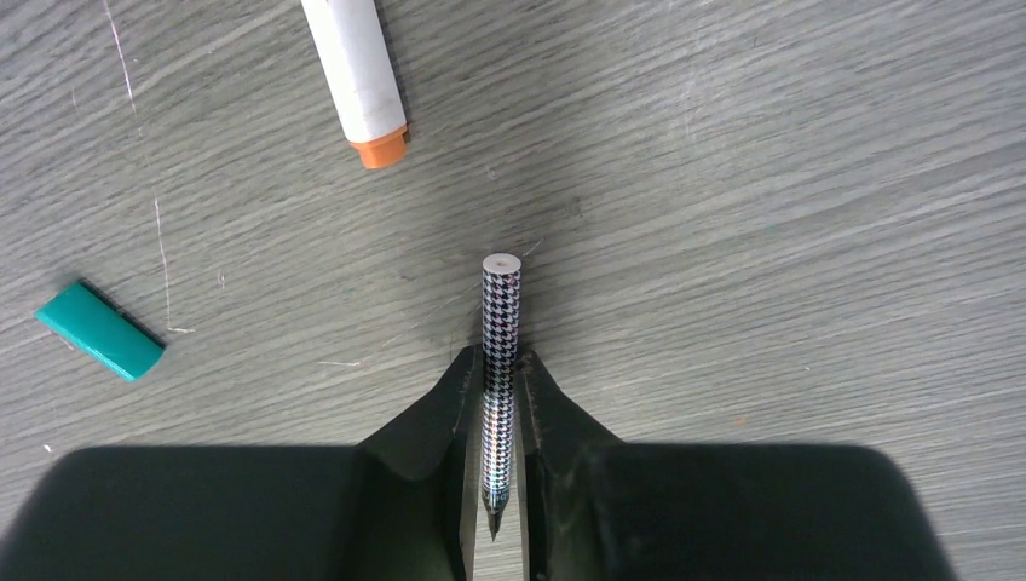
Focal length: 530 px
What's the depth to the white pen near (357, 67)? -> Approximately 3.9 inches
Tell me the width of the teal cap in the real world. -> Approximately 0.6 inches
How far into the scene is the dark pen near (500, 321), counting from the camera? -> Approximately 5.2 inches
